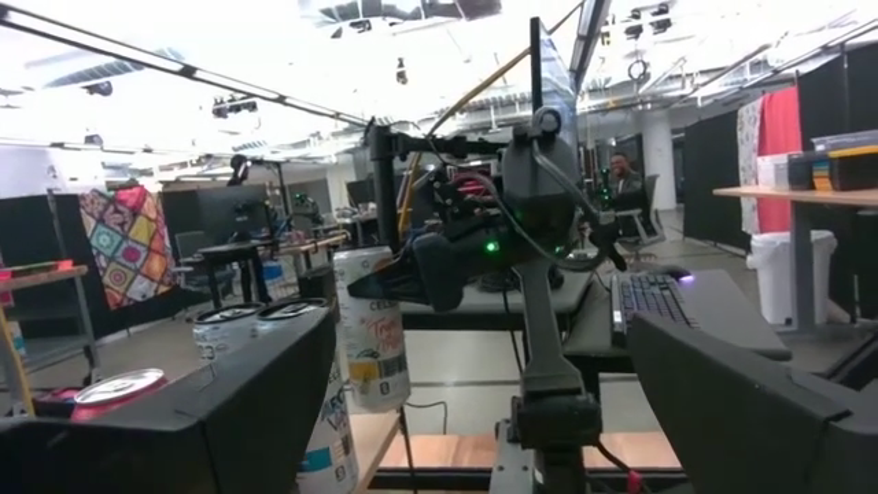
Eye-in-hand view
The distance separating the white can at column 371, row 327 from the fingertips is 31.2 centimetres.
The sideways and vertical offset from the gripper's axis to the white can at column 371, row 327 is 7.7 centimetres left and 14.9 centimetres down.
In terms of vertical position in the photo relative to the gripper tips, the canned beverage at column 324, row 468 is further down.
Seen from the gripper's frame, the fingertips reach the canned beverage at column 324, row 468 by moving 10.2 centimetres left, 21.8 centimetres down and 16.5 centimetres forward.
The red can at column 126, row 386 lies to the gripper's left.
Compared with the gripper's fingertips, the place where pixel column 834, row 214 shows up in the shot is higher.
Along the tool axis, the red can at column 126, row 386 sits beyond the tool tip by 16.9 centimetres.
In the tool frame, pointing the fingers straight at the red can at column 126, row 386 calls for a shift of 24.1 centimetres left and 14.6 centimetres down.
